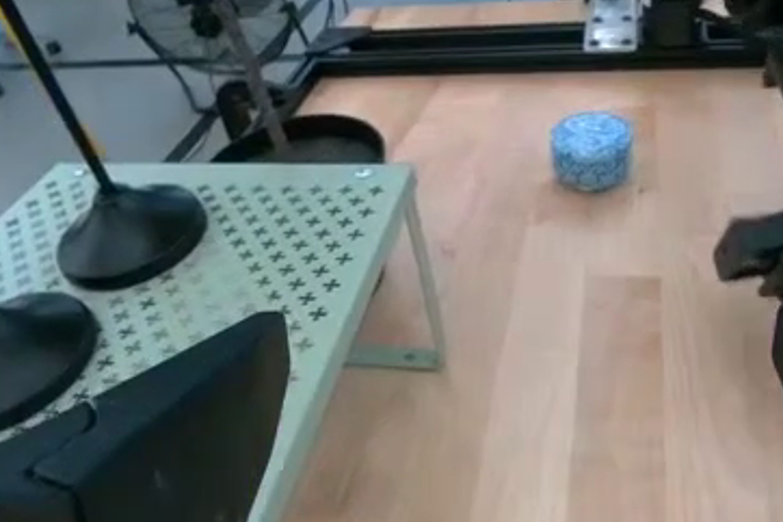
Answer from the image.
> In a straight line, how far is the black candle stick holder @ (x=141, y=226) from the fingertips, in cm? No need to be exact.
26 cm
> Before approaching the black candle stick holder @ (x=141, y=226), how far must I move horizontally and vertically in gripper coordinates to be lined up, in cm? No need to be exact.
15 cm left / 6 cm down
